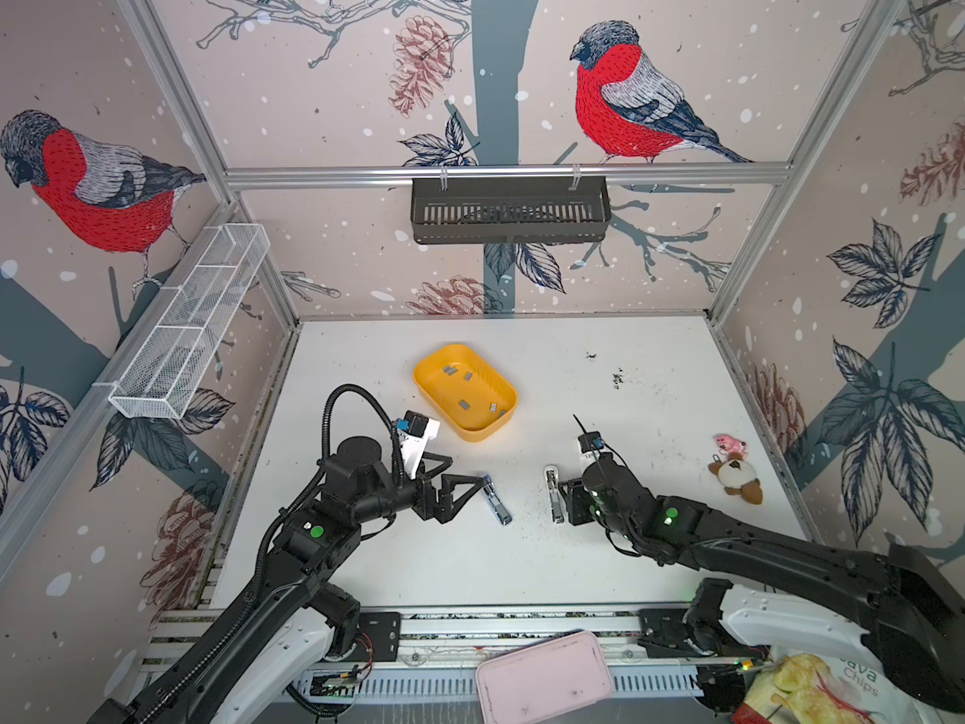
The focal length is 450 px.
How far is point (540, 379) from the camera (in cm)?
109.7
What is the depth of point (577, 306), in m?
1.26
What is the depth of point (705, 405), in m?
1.03
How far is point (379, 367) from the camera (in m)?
1.13
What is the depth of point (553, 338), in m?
1.20
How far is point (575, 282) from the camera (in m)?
1.21
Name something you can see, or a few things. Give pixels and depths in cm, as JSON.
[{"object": "brown plush toy keychain", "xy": [729, 465], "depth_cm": 91.9}, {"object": "black hanging wire basket", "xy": [482, 211], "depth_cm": 107.4}]
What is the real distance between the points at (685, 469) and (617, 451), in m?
0.32
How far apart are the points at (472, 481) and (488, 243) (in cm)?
64.9
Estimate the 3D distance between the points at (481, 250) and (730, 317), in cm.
72.0
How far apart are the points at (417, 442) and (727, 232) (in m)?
0.91
